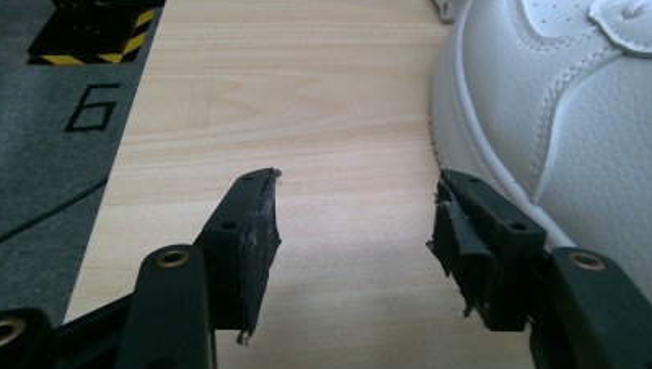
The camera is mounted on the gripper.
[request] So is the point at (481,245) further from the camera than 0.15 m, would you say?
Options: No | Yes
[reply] No
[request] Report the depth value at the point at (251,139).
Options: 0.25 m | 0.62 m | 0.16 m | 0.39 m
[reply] 0.16 m
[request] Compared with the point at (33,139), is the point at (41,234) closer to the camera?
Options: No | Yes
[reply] Yes
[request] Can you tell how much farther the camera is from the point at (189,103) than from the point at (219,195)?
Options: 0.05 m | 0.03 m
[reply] 0.03 m
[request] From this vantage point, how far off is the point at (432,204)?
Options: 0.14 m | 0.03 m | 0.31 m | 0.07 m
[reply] 0.14 m
